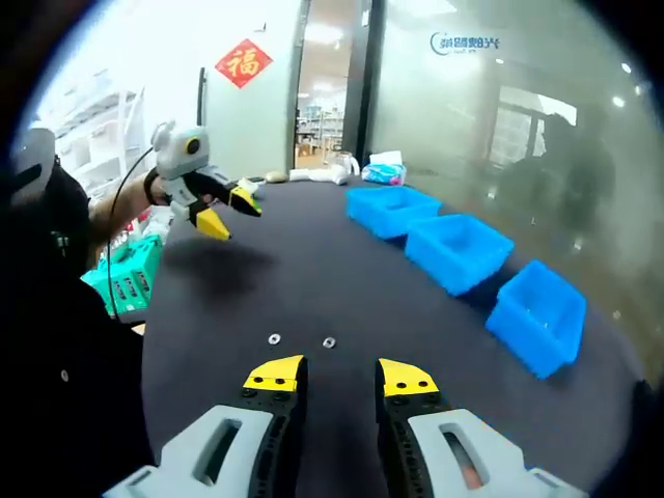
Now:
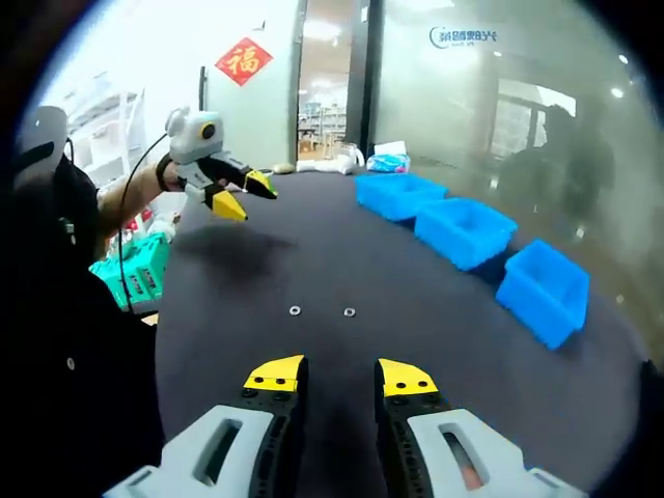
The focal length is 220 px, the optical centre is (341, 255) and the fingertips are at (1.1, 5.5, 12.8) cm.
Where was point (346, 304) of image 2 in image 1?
[329, 328]
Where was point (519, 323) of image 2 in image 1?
[509, 353]
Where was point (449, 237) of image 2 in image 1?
[439, 258]
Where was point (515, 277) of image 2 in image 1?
[506, 305]
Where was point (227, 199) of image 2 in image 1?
[211, 218]
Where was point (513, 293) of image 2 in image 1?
[504, 321]
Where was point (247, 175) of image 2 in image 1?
[231, 192]
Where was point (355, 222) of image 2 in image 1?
[345, 238]
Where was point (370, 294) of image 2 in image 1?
[356, 315]
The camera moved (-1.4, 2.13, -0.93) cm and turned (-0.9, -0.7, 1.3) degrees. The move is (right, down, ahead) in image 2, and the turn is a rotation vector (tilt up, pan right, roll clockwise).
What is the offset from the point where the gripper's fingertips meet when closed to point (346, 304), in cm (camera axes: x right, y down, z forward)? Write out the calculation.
Same point in image 1: (329, 328)
Lens distortion: too large to triangulate
Depth ≈ 20.5 cm
Right of the camera = (x - centre x) × depth / focal length = (346 - 341) × 20.5 / 220 = 0.5 cm
Down from the camera = (y - centre y) × depth / focal length = (304 - 255) × 20.5 / 220 = 4.6 cm
Offset = (right, down, depth) - fingertips = (0.5, 4.6, 20.5) - (1.1, 5.5, 12.8) = (-0.6, -0.9, 7.7) cm
Would closing now pinch that exact spot? no
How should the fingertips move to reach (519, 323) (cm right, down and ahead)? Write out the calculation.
Same point in image 1: (509, 353)
Lens distortion: too large to triangulate
Depth ≈ 17.9 cm
Right of the camera ≈ 20.0 cm
Down from the camera ≈ 7.7 cm
Offset = (right, down, depth) - fingertips = (20.0, 7.7, 17.9) - (1.1, 5.5, 12.8) = (18.9, 2.2, 5.1) cm
Would closing now pinch that exact spot? no
